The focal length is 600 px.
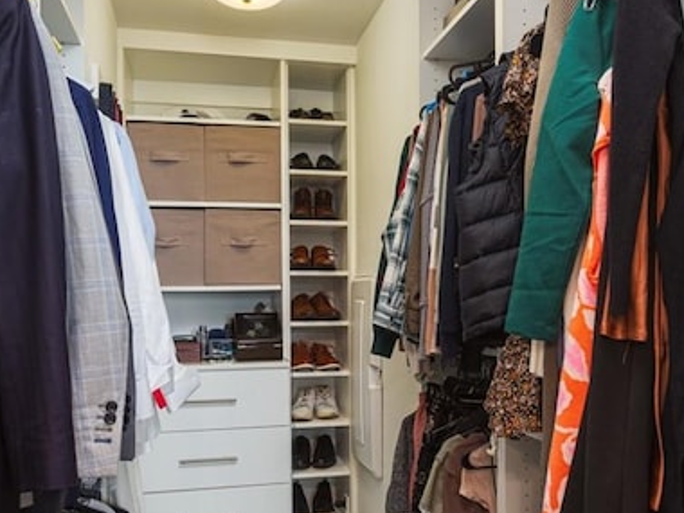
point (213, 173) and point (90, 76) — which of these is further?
point (213, 173)

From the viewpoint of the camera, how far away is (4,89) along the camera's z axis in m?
0.87

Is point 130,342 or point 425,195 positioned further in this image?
point 425,195

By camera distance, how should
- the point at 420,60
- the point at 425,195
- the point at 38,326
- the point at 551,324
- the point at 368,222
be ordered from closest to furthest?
the point at 38,326 → the point at 551,324 → the point at 425,195 → the point at 420,60 → the point at 368,222

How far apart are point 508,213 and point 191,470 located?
71.8 inches

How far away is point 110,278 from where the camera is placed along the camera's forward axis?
915 millimetres

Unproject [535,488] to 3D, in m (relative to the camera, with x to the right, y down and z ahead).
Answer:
(0.42, 0.50, 1.24)

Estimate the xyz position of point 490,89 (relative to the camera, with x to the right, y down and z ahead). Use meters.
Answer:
(0.32, -0.36, 1.32)

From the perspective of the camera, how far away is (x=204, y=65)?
281cm

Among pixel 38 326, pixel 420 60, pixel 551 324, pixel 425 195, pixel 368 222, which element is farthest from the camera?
pixel 368 222

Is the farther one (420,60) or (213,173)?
(213,173)

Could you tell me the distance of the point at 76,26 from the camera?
175cm

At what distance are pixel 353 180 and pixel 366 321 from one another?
2.33 feet

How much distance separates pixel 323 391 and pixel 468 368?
1.55 meters

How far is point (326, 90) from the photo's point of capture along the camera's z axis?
10.3 feet

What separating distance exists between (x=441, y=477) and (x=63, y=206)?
106 centimetres

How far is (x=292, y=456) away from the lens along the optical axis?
2722mm

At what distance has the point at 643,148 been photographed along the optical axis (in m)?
0.79

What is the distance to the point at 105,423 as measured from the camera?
857 mm

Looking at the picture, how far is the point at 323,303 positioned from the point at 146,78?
4.44ft

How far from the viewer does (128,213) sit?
1.27 m

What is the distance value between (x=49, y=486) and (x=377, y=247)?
1.73m

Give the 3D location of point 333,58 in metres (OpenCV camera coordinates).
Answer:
(-0.04, -0.89, 2.80)
